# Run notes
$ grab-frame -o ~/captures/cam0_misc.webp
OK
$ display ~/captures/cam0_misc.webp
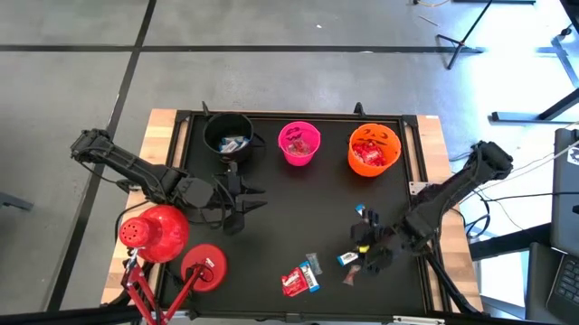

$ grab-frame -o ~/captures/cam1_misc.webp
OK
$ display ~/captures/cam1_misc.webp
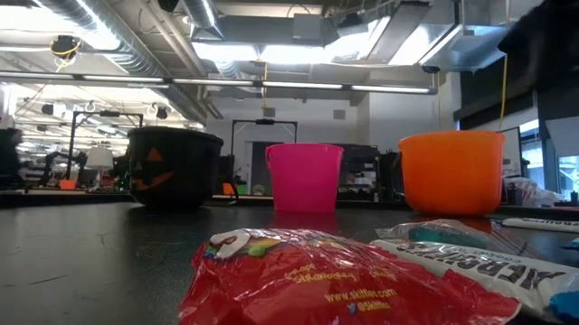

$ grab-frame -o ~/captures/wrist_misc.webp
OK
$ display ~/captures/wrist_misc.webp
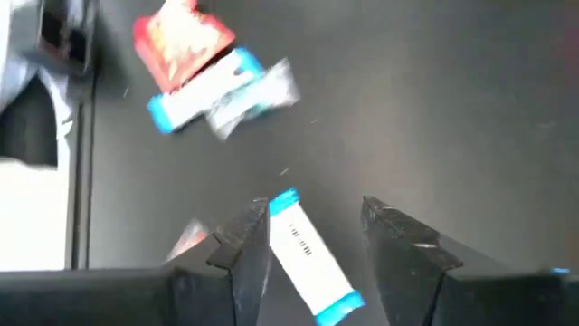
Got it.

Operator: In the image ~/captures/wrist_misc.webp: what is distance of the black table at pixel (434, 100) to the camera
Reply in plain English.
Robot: Looks like 228 millimeters.
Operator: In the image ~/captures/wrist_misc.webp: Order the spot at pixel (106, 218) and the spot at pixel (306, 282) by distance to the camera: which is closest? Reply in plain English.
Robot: The spot at pixel (306, 282) is closer.
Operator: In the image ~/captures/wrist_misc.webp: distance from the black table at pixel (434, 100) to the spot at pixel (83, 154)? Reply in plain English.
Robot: I get 298 millimeters.
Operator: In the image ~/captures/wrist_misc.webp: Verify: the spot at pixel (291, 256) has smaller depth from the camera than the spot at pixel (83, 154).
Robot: Yes
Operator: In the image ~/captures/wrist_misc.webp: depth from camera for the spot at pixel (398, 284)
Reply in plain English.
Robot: That's 78 millimeters.
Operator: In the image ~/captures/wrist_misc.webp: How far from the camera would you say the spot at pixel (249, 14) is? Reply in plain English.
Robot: The spot at pixel (249, 14) sits about 263 millimeters away.
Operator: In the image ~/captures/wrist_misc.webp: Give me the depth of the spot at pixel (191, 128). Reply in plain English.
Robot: Roughly 247 millimeters.
